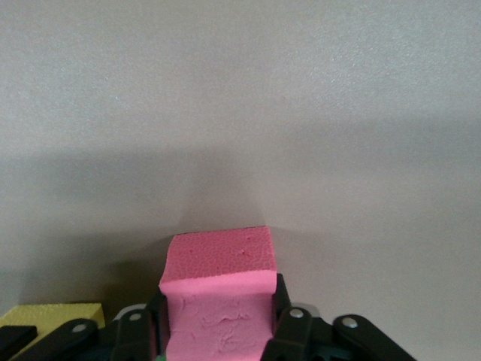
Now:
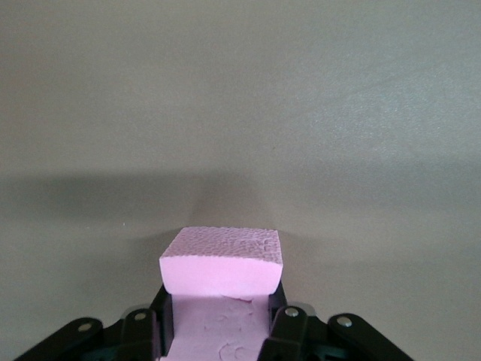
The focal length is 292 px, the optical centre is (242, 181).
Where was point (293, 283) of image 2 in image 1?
[308, 152]
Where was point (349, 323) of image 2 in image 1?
on the gripper
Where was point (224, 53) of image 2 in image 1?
out of view
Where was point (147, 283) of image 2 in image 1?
[148, 164]
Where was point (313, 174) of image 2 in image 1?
[327, 21]
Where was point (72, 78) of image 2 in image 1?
out of view
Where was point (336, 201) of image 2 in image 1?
[353, 54]
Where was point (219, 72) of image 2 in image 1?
out of view
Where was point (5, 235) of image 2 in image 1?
out of view
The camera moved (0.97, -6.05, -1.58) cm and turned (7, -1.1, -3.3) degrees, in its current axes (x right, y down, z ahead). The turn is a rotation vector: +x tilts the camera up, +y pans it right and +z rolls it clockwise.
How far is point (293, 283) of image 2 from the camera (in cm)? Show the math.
Same point in image 1: (308, 152)
Lens distortion: small
Without the rotation = (308, 152) rotated by (-7, 1.1, 3.3) degrees = (314, 192)
Parallax in y = 192 - 283 = -91 px
Pixels from centre = 192 - 181 = 11 px
Depth = (focal length · move down - pixels from centre · move ahead) / parallax = (292 · (-6.05) - 11 · (-1.58)) / (-91) = (-1766.6 - (-17.38)) / (-91) = -1749.22 / (-91) = 19.2 cm
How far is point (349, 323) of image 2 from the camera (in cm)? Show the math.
Same point in image 1: it moves with the camera, so can't triangulate
Depth by eye ≈ 10.4 cm
